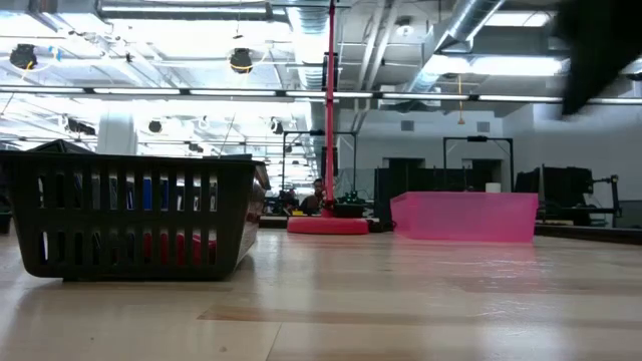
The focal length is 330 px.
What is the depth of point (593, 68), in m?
0.19
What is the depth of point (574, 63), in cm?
19.3
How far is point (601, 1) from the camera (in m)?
0.17
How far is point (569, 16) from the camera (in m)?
0.23
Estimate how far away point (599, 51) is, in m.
0.18
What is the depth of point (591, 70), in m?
0.19
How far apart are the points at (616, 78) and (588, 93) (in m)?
0.01
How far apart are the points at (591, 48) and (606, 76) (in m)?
0.02
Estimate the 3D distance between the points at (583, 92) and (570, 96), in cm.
0.6
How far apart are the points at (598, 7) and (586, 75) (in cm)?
3.5
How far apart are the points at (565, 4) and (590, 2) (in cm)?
8.9
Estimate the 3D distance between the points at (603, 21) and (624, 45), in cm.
1.7
